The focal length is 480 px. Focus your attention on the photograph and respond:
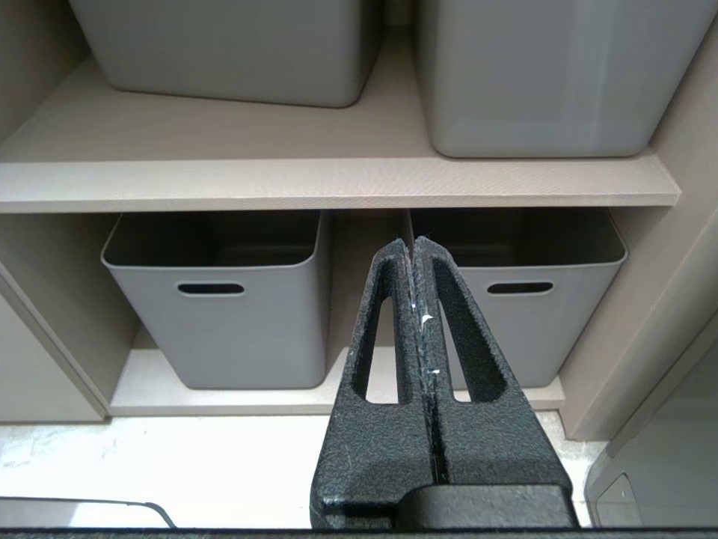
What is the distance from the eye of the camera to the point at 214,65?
1.855 feet

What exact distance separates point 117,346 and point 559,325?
67.6 cm

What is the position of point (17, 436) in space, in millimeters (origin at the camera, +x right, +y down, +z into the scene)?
(-533, 261, 762)

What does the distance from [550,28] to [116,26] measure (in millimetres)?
465

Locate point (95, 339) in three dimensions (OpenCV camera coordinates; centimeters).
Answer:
(-38.9, 10.3, 72.1)

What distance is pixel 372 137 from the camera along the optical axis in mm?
549

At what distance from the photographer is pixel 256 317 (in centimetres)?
63.3

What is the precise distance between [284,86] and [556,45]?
0.305m

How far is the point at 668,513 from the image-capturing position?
506 millimetres

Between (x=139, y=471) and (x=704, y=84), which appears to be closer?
(x=704, y=84)

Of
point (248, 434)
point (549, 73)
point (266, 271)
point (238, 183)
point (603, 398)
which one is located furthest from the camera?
point (248, 434)

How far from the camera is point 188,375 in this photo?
74.8cm

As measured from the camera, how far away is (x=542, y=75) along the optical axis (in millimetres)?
436

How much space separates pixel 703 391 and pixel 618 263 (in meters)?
0.163

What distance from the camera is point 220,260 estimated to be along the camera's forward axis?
0.869 meters

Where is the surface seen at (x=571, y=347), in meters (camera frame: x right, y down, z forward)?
(0.319, 0.117, 0.715)

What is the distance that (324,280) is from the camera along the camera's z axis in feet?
2.181

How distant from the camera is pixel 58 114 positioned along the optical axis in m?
0.587

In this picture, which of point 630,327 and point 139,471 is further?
point 139,471

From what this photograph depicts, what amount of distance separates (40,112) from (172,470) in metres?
0.522

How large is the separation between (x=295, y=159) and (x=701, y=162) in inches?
15.87

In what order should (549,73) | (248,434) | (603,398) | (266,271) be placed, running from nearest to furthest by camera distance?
1. (549,73)
2. (266,271)
3. (603,398)
4. (248,434)

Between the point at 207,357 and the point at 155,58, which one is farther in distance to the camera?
the point at 207,357
